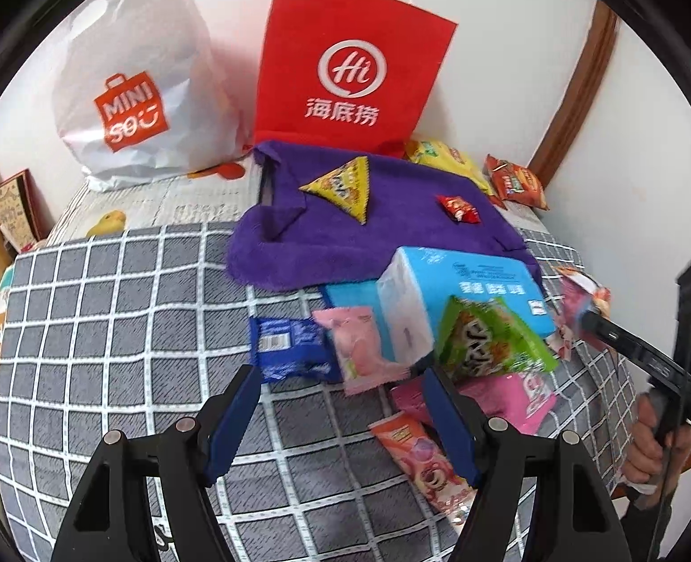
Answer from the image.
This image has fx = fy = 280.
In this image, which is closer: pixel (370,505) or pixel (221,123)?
pixel (370,505)

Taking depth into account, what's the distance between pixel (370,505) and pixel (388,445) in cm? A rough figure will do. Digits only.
4

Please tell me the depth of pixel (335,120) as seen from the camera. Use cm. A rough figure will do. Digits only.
33

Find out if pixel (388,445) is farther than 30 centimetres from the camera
nope

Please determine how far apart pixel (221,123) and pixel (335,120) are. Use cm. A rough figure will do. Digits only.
15

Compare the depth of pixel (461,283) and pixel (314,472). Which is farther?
pixel (461,283)

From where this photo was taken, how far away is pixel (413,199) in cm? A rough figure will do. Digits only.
36

